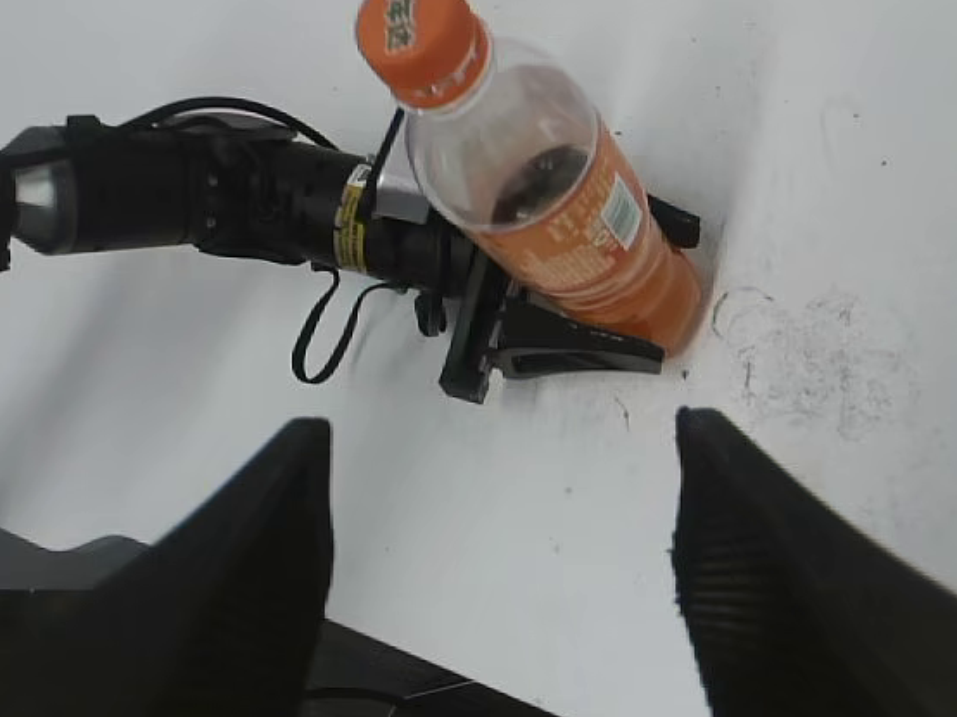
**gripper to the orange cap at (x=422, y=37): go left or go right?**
Left.

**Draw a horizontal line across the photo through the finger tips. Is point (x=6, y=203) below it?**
No.

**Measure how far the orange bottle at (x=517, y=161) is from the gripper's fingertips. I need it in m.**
0.141 m.

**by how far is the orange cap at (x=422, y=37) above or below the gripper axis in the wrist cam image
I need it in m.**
0.047 m up.

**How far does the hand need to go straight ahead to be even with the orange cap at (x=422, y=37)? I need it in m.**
0.114 m.

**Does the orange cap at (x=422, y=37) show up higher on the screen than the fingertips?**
Yes.

